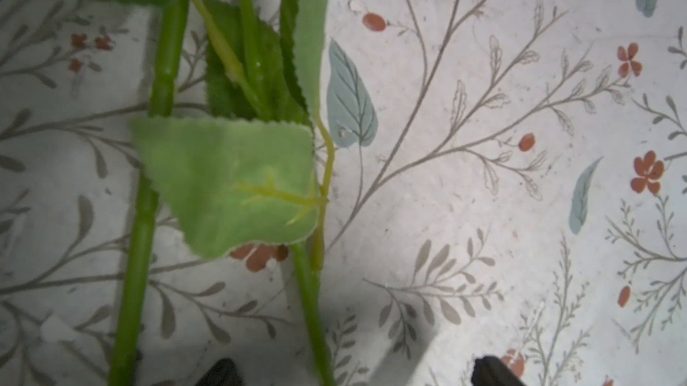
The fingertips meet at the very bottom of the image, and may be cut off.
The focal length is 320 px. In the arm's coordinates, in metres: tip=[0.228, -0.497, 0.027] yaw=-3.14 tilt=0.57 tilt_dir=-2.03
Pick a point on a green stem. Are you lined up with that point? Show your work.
Green stem: at (321, 353)
Spot straight below the gripper: (344, 356)
Offset right in the picture ≈ -0.008 m
Offset up in the picture ≈ 0.002 m
Picture right, in the arm's axes = (cos(yaw), sin(yaw)) = (cos(-3.14), sin(-3.14)) = (-1.000, -0.002)
Picture up, in the arm's axes = (-sin(yaw), cos(yaw)) = (0.002, -1.000)
Move = offset right × picture right + offset up × picture up = -0.008 × (-1.000, -0.002) + 0.002 × (0.002, -1.000) = (0.008, -0.002) m
New position = tip + move = (0.228, -0.497) + (0.008, -0.002) = (0.236, -0.499) m
Distance to move = √(0.008² + (-0.002)²) = 0.008 m
Lined up (within 0.02 m)? 0.008 < 0.02, so yes
